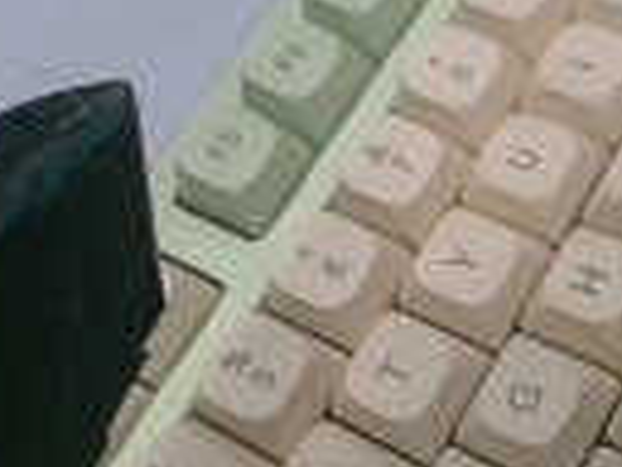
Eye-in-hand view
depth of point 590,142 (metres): 0.156
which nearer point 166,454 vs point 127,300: point 127,300
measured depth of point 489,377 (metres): 0.143
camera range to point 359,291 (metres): 0.156
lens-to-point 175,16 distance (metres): 0.259
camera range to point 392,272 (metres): 0.159
